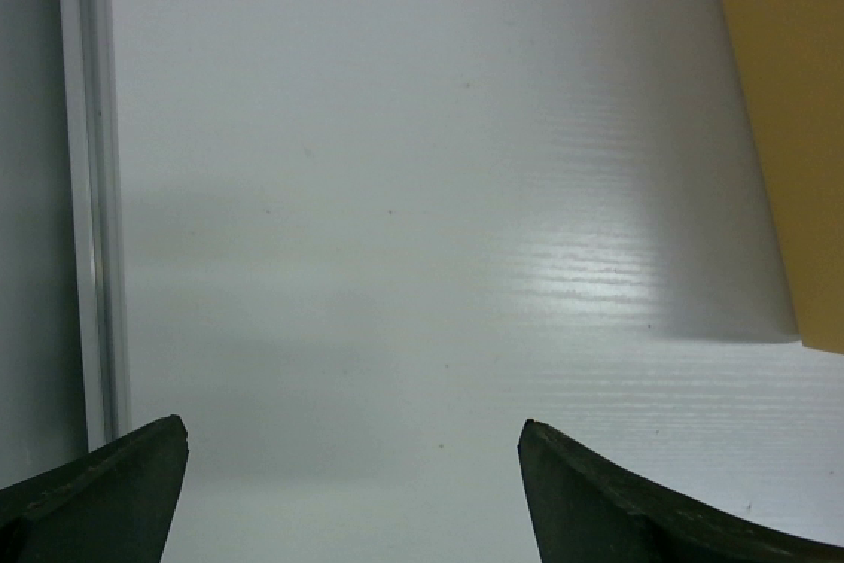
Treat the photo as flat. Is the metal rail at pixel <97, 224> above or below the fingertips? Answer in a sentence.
In the photo, the metal rail at pixel <97, 224> is above the fingertips.

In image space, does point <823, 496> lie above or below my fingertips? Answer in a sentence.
In the frame, point <823, 496> is below the fingertips.

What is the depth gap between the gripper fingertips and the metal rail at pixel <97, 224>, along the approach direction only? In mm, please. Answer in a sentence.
Measured along the approach axis, the fingertips are short of the metal rail at pixel <97, 224> by 146 millimeters.

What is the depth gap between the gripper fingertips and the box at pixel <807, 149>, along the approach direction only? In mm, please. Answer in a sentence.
Measured along the approach axis, the fingertips are short of the box at pixel <807, 149> by 124 millimeters.

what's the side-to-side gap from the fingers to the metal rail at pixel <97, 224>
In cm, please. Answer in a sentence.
The lateral shift required before the jaws line up with the metal rail at pixel <97, 224> is 12.5 centimeters to the left.

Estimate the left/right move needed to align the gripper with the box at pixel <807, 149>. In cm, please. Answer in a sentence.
The TCP must translate sideways to align with the box at pixel <807, 149>, by 17.6 centimeters to the right.

